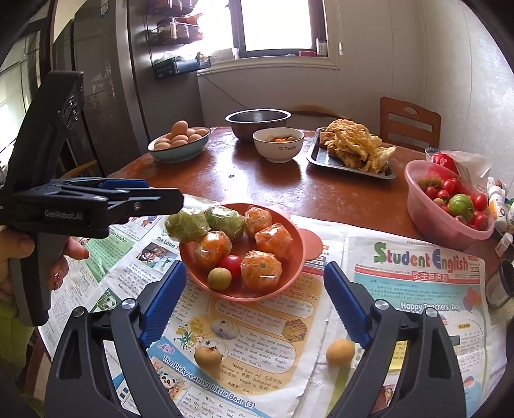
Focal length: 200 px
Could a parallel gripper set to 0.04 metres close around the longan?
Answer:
yes
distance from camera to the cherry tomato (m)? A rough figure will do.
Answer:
Seen from the camera, the cherry tomato lies at a depth of 0.20 metres.
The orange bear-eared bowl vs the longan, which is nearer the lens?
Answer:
For the orange bear-eared bowl versus the longan, closer to the camera is the longan.
